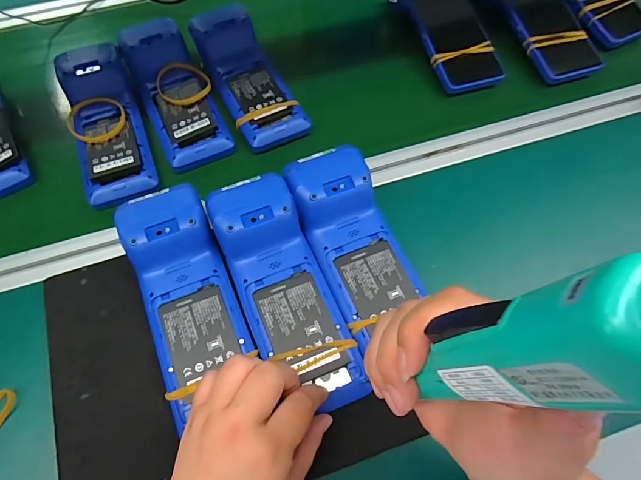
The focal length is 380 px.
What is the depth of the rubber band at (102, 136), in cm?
45.6
